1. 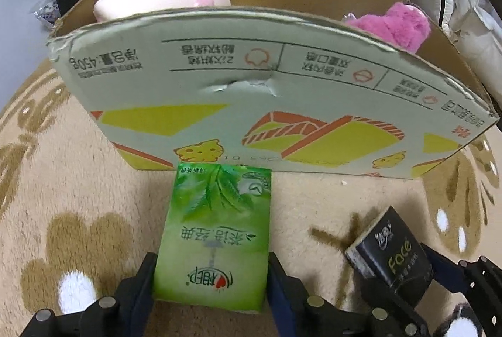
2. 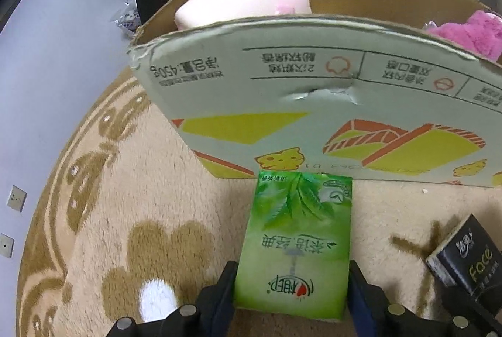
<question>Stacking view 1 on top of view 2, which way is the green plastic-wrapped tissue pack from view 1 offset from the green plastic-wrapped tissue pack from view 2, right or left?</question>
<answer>Left</answer>
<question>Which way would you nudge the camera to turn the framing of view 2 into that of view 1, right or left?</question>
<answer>Right</answer>
